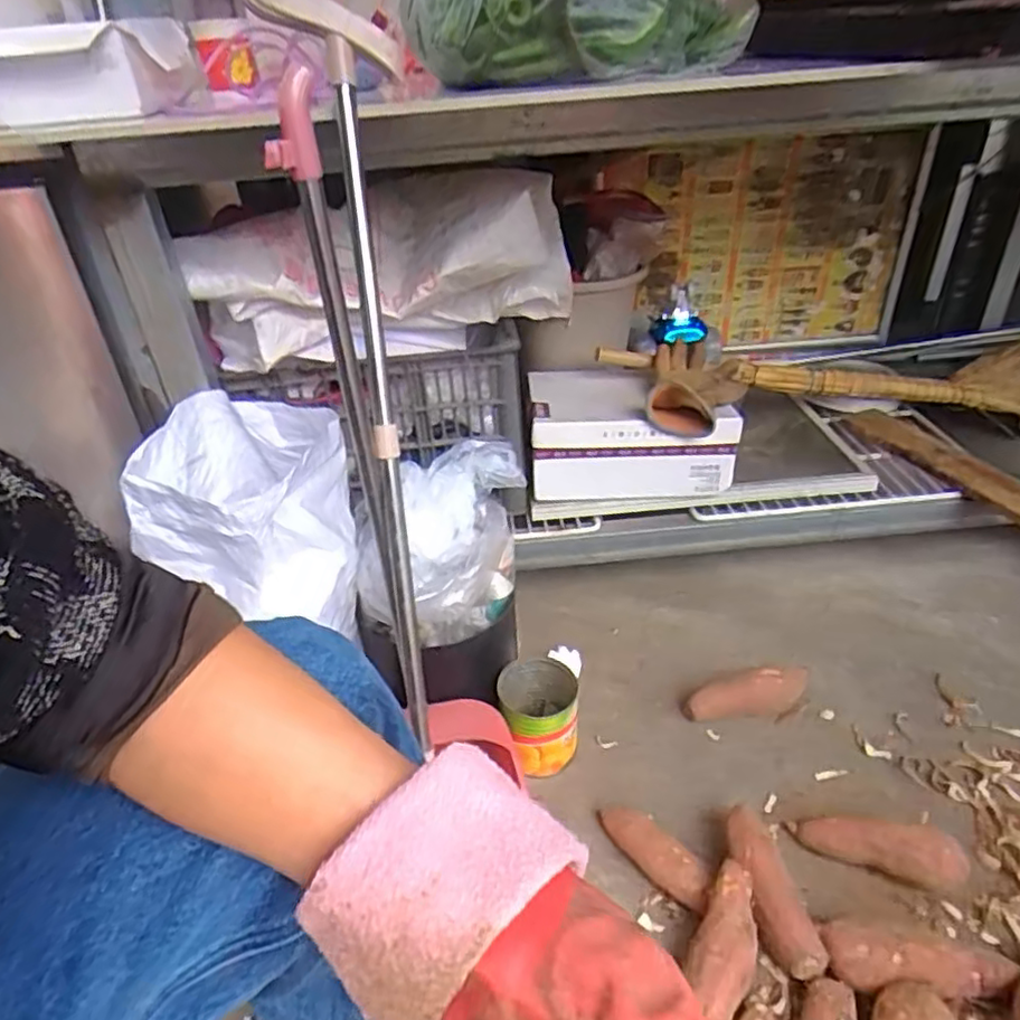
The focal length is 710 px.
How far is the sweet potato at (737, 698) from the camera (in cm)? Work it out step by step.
Edge pixels: (684, 697), (804, 691)
True span ≈ 16.2 cm
Apparent span = √((804 − 684)² + (697 − 691)²) = 120 px
Distance from the camera = focal length × true span ÷ apparent span = 710 × 16.2 ÷ 120 = 95.8 cm
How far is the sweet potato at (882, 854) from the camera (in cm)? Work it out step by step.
Edge pixels: (797, 823), (968, 880)
True span ≈ 19.9 cm
Apparent span = √((968 − 797)² + (880 − 823)²) = 180 px
Distance from the camera = focal length × true span ÷ apparent span = 710 × 19.9 ÷ 180 = 78.5 cm
